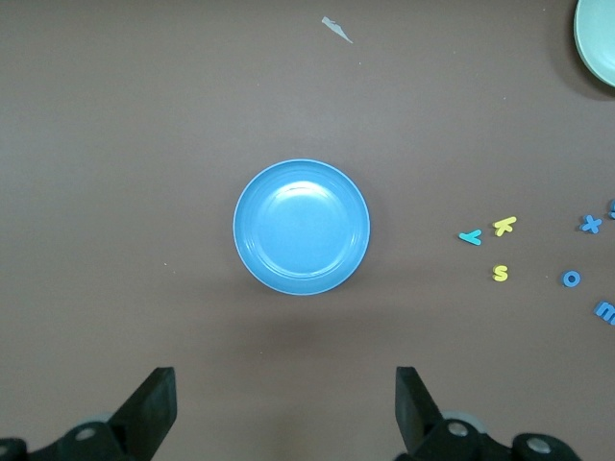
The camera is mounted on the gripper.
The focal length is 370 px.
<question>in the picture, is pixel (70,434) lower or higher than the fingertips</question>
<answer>lower</answer>
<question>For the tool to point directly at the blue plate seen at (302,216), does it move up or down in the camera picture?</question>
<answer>up</answer>
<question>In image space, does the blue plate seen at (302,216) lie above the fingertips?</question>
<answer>yes</answer>
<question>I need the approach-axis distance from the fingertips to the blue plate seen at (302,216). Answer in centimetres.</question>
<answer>39.5 cm</answer>
